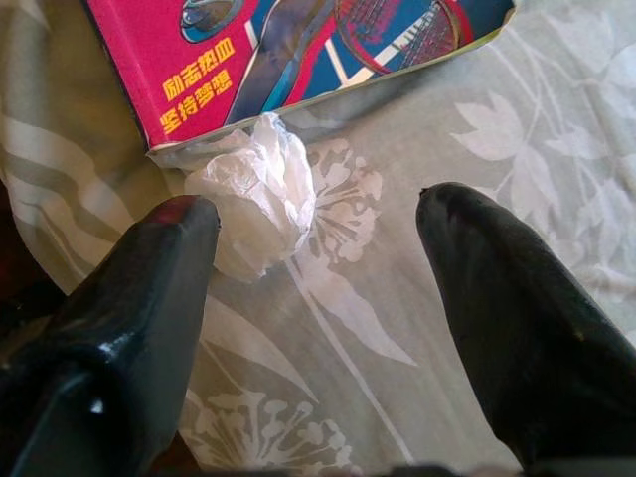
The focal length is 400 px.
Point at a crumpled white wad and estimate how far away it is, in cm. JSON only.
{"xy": [256, 194], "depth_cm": 12.3}
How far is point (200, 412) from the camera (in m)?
0.173
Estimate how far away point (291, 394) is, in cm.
16.4
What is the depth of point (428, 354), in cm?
17.3
